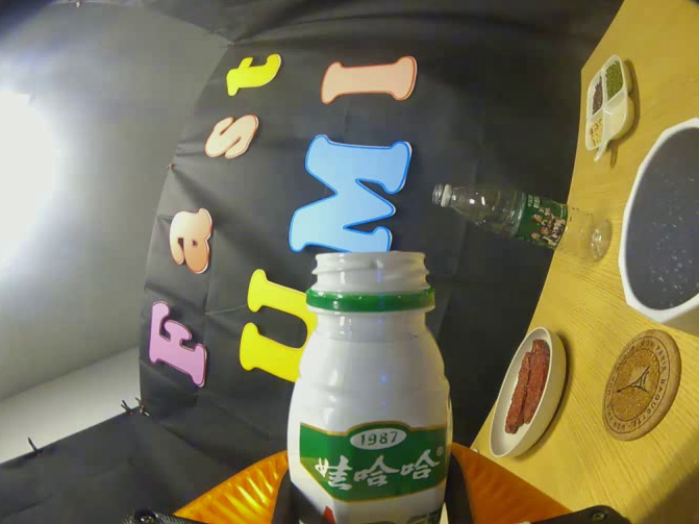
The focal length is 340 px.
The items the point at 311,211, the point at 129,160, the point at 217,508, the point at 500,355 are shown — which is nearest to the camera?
the point at 217,508

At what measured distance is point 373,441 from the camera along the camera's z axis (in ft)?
0.257

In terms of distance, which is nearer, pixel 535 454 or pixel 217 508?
pixel 217 508

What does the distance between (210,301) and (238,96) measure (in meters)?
0.839

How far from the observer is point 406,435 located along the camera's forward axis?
8.0cm

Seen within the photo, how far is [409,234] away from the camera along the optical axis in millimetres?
756

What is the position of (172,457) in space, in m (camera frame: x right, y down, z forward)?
(-0.558, 0.639, 0.762)

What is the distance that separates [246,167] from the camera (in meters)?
0.984

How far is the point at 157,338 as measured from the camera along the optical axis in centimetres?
108.4

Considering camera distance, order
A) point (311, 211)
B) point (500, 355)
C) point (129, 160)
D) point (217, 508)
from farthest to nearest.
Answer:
point (129, 160), point (311, 211), point (500, 355), point (217, 508)

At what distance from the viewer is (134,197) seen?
1385mm

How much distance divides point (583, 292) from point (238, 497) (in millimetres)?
424

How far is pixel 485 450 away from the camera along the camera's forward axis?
1.364 feet

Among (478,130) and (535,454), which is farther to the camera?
(478,130)

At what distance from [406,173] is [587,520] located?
801mm

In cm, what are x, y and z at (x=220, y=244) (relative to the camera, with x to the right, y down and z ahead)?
(-39.0, -7.1, 98.6)

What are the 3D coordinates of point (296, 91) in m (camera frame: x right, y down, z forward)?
(-0.177, -0.631, 0.954)

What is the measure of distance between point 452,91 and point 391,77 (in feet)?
0.609

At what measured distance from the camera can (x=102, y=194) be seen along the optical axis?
4.107ft

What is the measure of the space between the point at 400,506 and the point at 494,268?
2.175ft

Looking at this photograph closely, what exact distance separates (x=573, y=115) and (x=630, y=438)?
80.3 centimetres

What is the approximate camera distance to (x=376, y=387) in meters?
0.084

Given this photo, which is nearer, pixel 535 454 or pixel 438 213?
pixel 535 454
